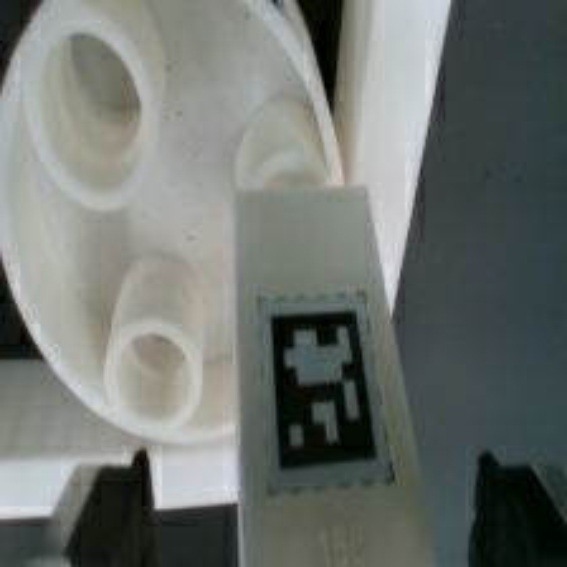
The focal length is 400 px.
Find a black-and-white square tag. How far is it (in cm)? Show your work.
Position in the image: (322, 393)
Edge pixels: (267, 395), (378, 389)
Size in pixels = √((378 - 267)² + (395 - 389)²) = 111 px
True size ≈ 2.4 cm
Depth = focal length · true size / size in pixels = 400 · 2.4 / 111 = 8.6 cm
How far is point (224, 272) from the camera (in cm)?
15.0
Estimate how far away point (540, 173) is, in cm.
16.3
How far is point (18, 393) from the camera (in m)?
0.16
